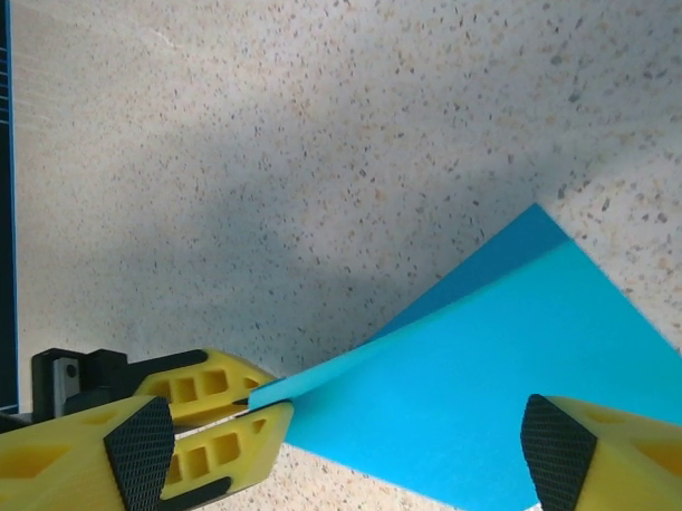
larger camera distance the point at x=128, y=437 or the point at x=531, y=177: The point at x=531, y=177.
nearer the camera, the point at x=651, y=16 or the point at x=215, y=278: The point at x=651, y=16.
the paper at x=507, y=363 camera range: 6.8 in.
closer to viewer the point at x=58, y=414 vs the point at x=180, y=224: The point at x=58, y=414.
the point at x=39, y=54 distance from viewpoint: 21.5 in.
